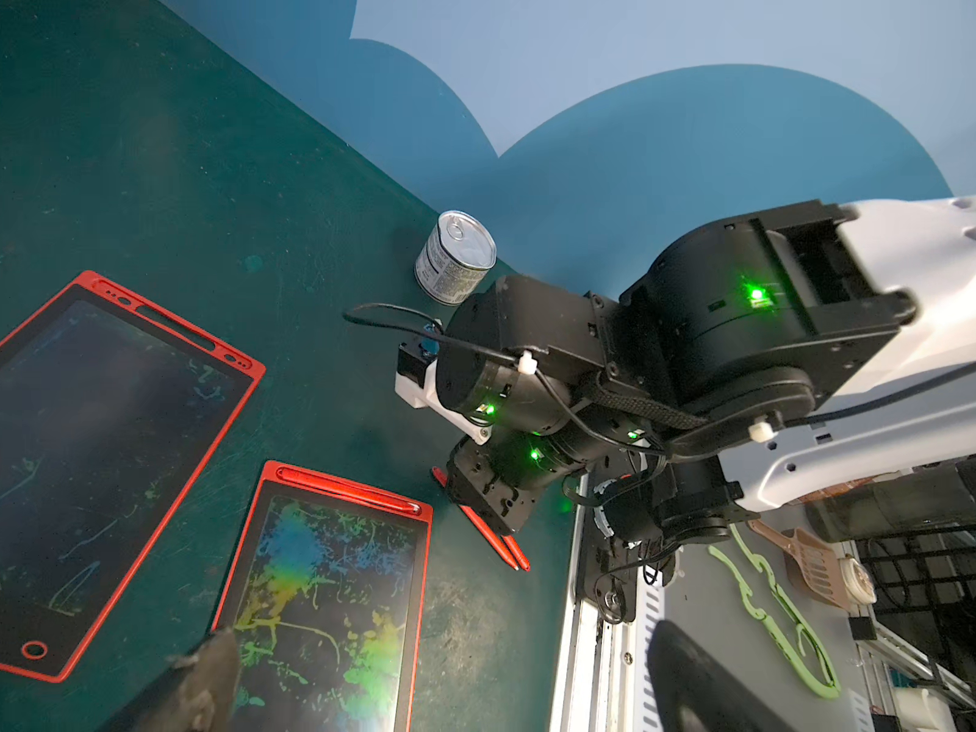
the labelled metal can width across	6.8 centimeters
the labelled metal can camera range	41.9 centimeters
